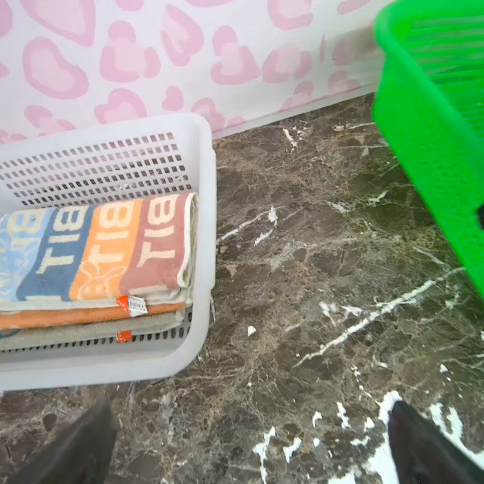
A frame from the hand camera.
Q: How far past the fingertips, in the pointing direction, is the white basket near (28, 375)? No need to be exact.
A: 10 centimeters
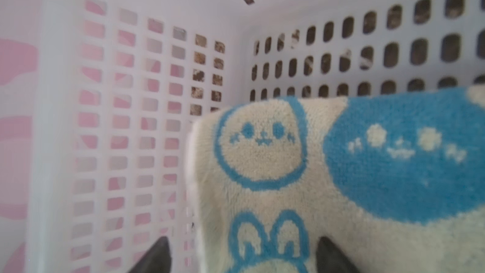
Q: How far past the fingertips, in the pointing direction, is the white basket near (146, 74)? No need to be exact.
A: 6 centimeters
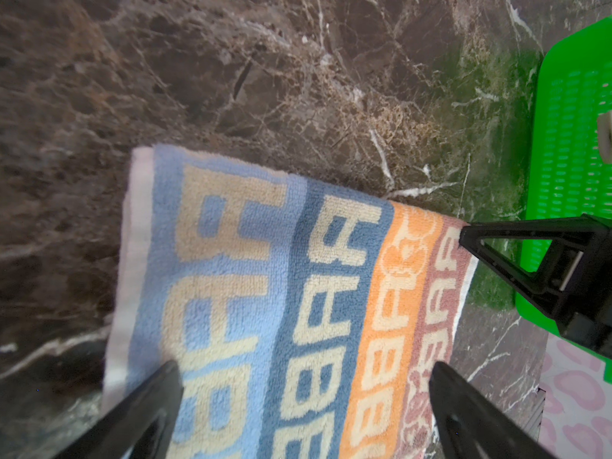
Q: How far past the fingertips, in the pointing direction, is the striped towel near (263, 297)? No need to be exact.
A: 3 centimeters
